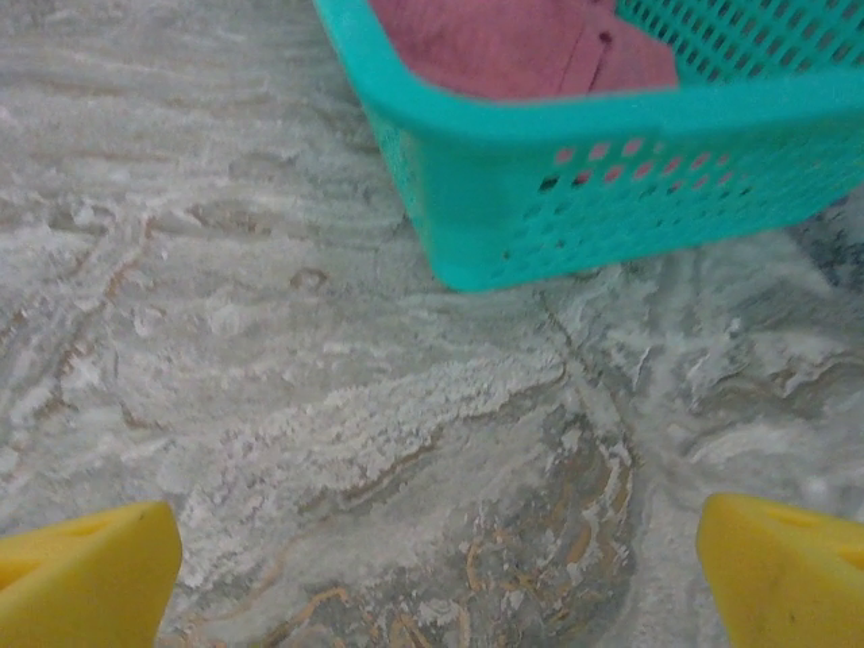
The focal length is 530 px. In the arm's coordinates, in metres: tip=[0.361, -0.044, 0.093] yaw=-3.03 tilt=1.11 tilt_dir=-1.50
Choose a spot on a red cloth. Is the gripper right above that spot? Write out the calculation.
Red cloth: pixel (500, 50)
Where the gripper would land: (419, 605)
Error right in the image ≈ 0.036 m
Error up in the image ≈ 0.239 m
Image right, in the arm's axes = (cos(yaw), sin(yaw)) = (cos(-3.03), sin(-3.03)) = (-0.994, -0.111)
Image up, in the arm's axes = (-sin(yaw), cos(yaw)) = (0.111, -0.994)
Move = error right × image right + error up × image up = 0.036 × (-0.994, -0.111) + 0.239 × (0.111, -0.994) = (-0.009, -0.242) m
Goal = tip + move = (0.361, -0.044) + (-0.009, -0.242) = (0.352, -0.286) m
Distance to move = √((-0.009)² + (-0.242)²) = 0.242 m
Lined up (within 0.02 m)? 0.242 ≥ 0.02, so no
